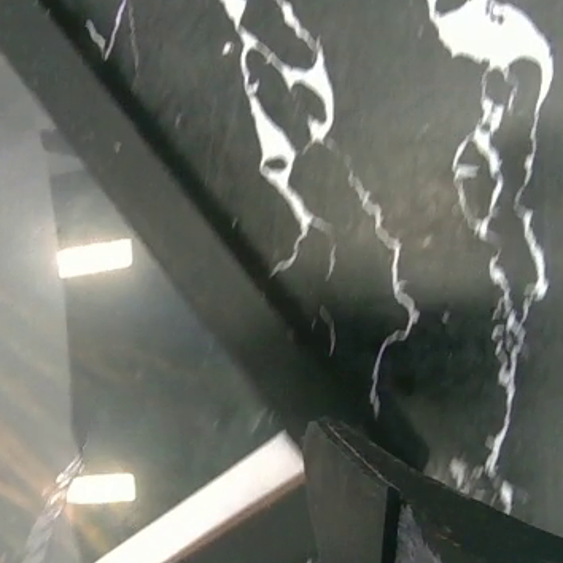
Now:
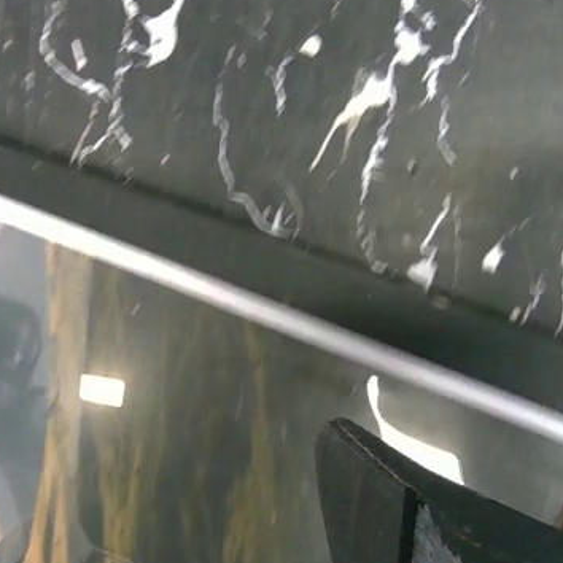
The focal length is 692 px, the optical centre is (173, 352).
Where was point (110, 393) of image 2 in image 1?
out of view
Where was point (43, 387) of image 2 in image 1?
out of view
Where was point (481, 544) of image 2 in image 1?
on the gripper
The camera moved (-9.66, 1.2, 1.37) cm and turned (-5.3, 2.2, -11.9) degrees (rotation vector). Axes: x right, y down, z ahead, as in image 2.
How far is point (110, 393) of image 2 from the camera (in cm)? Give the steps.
In image 1: out of view, so can't triangulate
Estimated depth ≈ 28.0 cm
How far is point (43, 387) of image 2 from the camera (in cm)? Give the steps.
In image 1: out of view, so can't triangulate
Estimated depth ≈ 29.2 cm
